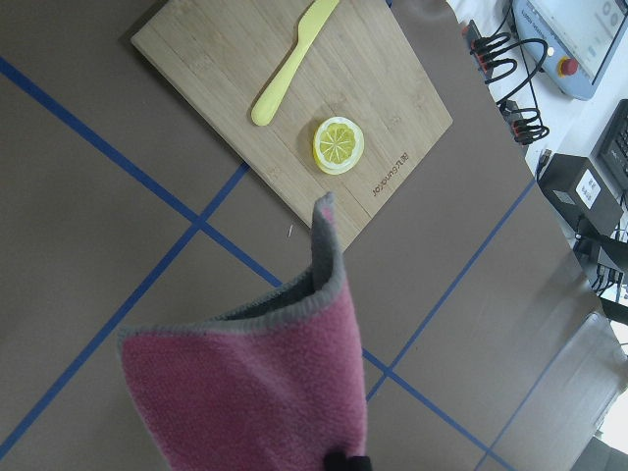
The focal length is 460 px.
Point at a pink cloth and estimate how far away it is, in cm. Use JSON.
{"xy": [254, 392], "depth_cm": 16.5}
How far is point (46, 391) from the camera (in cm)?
45.5
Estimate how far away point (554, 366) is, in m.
0.966
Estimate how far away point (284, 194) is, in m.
0.514
